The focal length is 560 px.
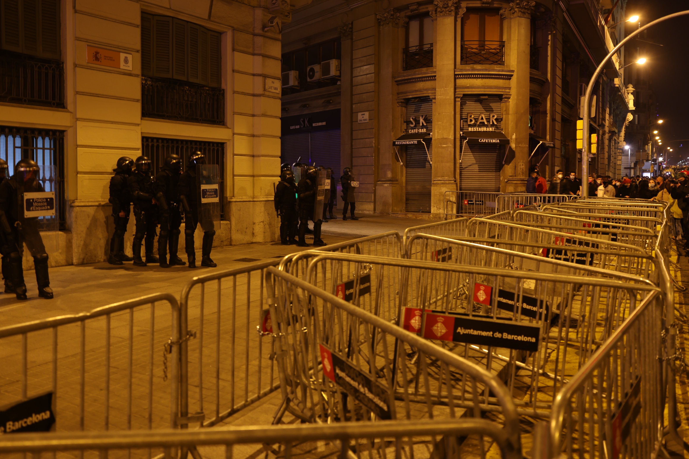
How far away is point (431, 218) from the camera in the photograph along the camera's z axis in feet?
76.9

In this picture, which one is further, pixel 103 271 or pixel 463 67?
pixel 463 67

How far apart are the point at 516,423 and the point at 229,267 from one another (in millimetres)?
9082

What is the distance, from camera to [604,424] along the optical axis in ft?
8.14

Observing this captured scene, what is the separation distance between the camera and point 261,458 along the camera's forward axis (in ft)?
11.6

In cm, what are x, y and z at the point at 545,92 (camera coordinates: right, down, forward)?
(918, -632, 2615)

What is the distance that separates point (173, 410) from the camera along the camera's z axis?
11.0 ft

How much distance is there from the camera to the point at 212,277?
3947 mm

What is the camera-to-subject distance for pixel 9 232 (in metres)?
7.31

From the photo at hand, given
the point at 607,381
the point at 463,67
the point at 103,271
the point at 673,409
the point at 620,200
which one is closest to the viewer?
the point at 607,381

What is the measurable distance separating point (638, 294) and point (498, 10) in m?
22.7

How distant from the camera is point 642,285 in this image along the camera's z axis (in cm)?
359

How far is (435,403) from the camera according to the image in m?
4.03

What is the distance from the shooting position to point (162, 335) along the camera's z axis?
599 centimetres

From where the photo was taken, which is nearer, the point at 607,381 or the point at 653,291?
the point at 607,381

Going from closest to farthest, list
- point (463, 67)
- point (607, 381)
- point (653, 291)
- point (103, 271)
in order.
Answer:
point (607, 381) → point (653, 291) → point (103, 271) → point (463, 67)

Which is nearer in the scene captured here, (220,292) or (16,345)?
(220,292)

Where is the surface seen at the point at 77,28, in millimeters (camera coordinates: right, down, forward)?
(-5021, -3770, 10139)

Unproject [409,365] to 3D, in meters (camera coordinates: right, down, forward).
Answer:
(0.54, 1.14, 4.87)

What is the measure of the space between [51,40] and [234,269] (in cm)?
836

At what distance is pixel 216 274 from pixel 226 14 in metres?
10.9

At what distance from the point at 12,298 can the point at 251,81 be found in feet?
27.1

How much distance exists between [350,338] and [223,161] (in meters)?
11.1
